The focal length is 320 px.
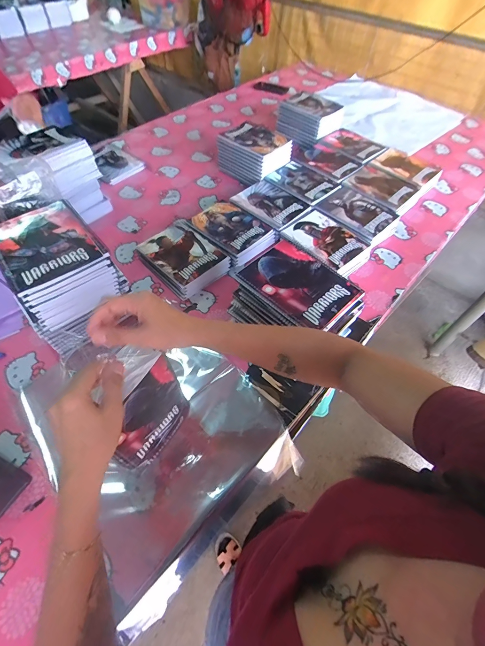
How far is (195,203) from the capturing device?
1064 millimetres

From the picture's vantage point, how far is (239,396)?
656 millimetres

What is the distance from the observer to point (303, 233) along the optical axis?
0.889 meters

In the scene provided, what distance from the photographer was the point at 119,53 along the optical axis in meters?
2.077

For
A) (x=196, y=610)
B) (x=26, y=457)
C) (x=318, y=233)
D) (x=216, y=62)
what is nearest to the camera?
(x=26, y=457)

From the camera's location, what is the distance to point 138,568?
50.6cm

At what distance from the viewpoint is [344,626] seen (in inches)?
8.47

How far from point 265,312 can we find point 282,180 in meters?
0.635

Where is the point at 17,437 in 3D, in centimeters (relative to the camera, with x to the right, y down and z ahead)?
(-43.5, 22.1, 61.1)

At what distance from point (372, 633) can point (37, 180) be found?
81.7 centimetres

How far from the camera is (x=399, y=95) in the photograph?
1618 mm

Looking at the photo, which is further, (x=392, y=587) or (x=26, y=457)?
(x=26, y=457)

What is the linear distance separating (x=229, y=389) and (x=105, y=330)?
1.113ft

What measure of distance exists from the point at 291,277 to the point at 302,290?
42 mm

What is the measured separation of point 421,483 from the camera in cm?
26.1

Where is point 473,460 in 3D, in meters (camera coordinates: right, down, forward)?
(0.172, 0.102, 0.235)

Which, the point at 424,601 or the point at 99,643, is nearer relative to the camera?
the point at 424,601

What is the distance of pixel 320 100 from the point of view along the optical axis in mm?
1259

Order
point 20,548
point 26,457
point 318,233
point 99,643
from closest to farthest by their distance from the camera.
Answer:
point 99,643
point 20,548
point 26,457
point 318,233

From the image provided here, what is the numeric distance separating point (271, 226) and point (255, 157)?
0.277 meters

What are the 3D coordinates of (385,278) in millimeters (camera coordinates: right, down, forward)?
(402, -125, 889)

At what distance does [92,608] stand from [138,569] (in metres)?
0.244
